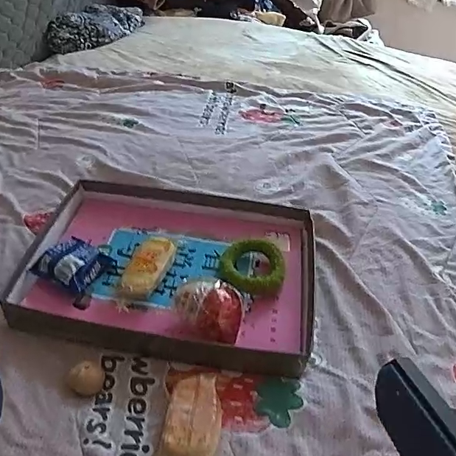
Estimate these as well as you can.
For the wrapped yellow bread at (191, 418) versus the blue snack packet at (68, 265) in the camera frame, the vertical direction is down.
Along the image's vertical axis, the yellow wrapped cake at (147, 265) is displaced from the small round walnut at (84, 376) in this direction: up.
Carrying the blue snack packet at (68, 265) to the tray at (147, 339) means a horizontal move to the right in the frame.
For the wrapped yellow bread at (191, 418) to get to the small round walnut at (84, 376), it must be dragged across the image to the left.
